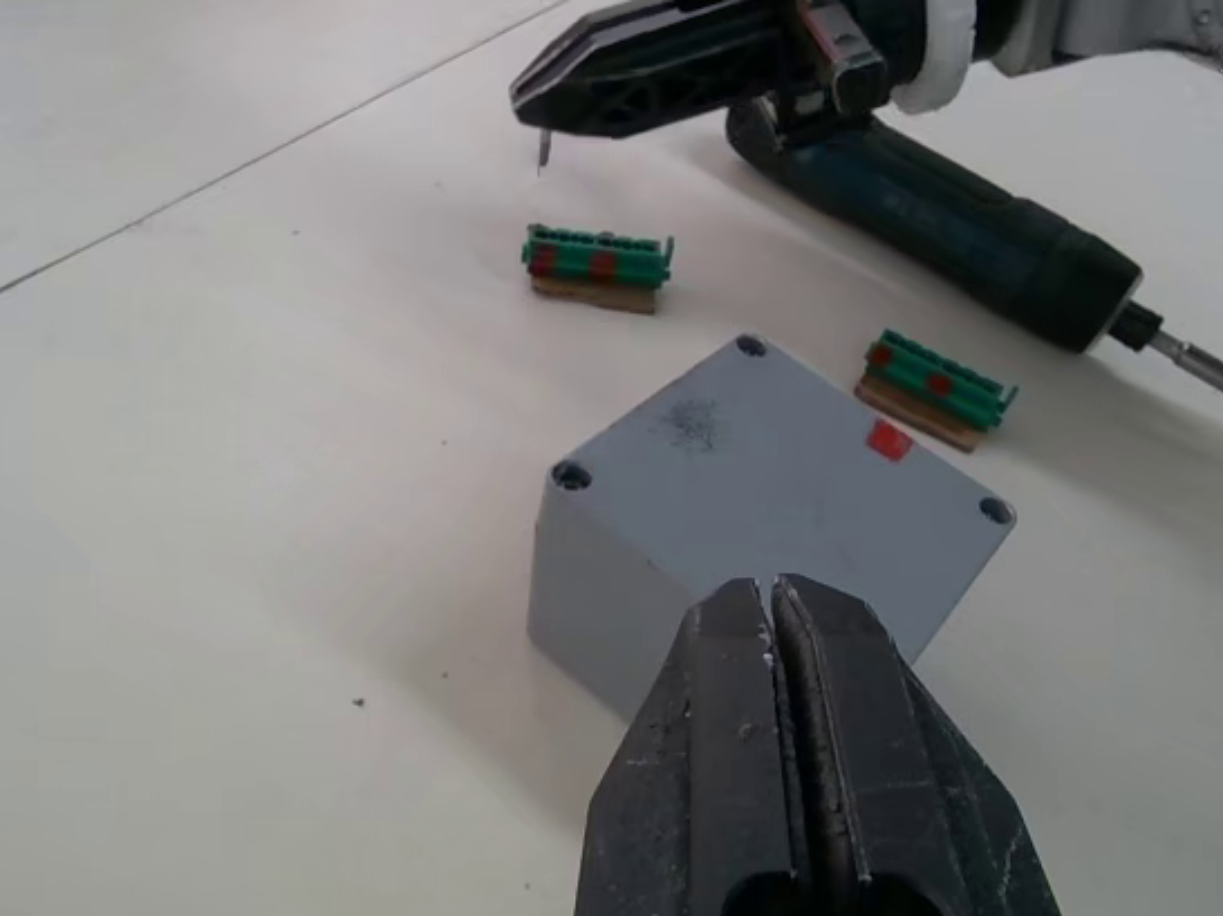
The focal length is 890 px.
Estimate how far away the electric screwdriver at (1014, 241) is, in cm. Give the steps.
True size ≈ 4.2 cm
Endpoints: (982, 302), (1036, 202)
Apparent size = √((1036 - 982)² + (302 - 202)²) = 114 px
Depth = focal length · true size / apparent size = 890 · 4.2 / 114 = 32.8 cm
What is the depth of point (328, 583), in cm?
21.4
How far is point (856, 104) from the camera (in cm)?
23.0
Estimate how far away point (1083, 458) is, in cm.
30.4
